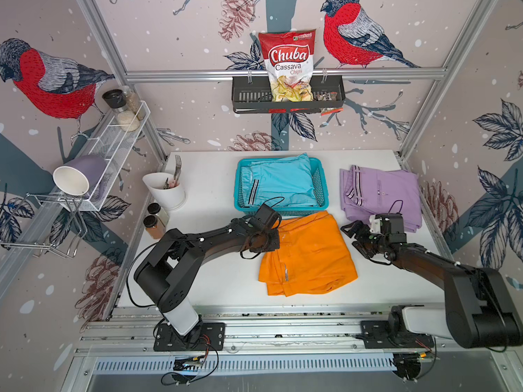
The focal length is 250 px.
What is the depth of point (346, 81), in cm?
102.2
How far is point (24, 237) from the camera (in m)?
0.56
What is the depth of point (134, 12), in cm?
80.7
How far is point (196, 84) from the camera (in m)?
1.01
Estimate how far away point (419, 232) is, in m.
0.97
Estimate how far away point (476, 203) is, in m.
0.84
